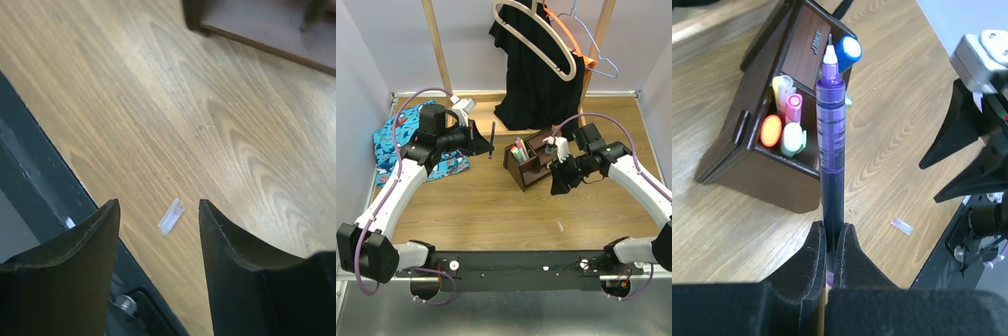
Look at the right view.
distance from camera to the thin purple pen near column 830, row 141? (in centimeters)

10.6

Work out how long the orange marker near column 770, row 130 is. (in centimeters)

2.6

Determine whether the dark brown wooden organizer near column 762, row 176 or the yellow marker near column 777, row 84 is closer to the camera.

yellow marker

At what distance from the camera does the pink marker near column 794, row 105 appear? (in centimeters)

22.8

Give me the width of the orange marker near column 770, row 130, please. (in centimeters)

1.8

